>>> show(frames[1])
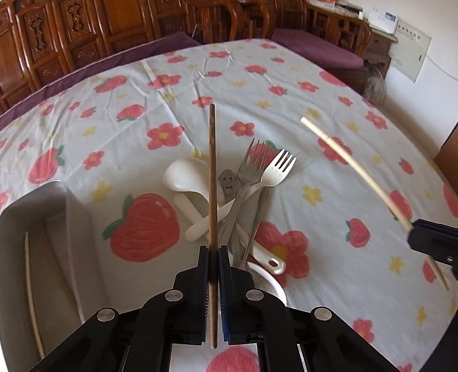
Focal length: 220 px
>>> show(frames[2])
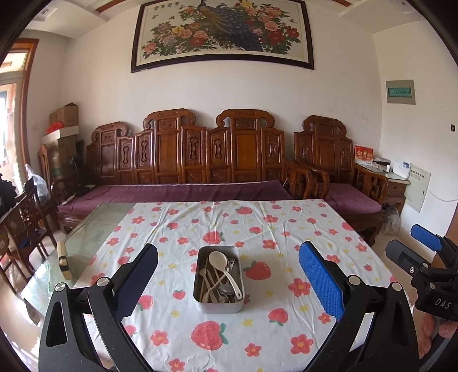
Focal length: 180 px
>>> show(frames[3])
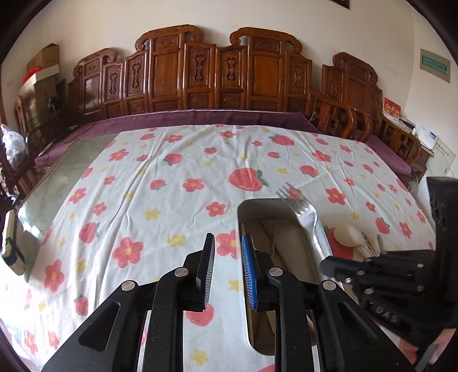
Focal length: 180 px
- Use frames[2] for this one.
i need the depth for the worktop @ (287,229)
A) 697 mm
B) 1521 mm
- A) 697 mm
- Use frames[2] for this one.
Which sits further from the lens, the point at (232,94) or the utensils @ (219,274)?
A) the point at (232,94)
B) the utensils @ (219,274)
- A) the point at (232,94)
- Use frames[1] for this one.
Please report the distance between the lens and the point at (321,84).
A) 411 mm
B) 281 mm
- A) 411 mm
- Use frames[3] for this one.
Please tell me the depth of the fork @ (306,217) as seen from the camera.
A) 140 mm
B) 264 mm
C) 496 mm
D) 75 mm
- B) 264 mm
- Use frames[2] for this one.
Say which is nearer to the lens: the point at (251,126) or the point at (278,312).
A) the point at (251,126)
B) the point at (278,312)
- B) the point at (278,312)
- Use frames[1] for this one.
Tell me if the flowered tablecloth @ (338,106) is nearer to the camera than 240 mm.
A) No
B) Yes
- A) No
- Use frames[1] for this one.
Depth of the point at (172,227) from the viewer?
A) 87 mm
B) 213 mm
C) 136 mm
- B) 213 mm
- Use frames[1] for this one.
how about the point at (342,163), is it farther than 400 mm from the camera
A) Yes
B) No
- B) No
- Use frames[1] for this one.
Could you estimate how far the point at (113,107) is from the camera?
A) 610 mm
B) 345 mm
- B) 345 mm
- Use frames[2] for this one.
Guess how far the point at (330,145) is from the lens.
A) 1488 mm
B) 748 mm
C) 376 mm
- A) 1488 mm
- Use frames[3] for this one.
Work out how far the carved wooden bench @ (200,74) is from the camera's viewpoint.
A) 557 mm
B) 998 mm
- B) 998 mm
